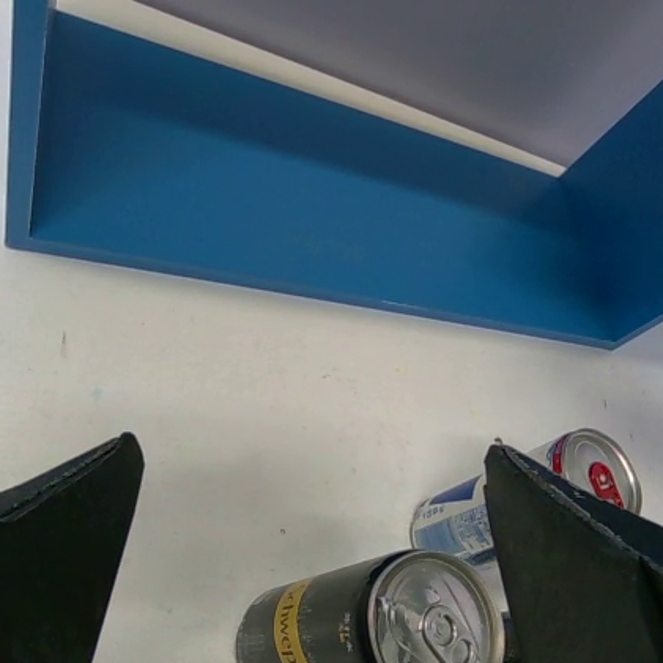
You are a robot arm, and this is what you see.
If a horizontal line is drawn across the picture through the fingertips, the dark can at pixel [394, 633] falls below it.
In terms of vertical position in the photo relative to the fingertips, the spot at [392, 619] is further down.
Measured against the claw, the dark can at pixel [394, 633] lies right.
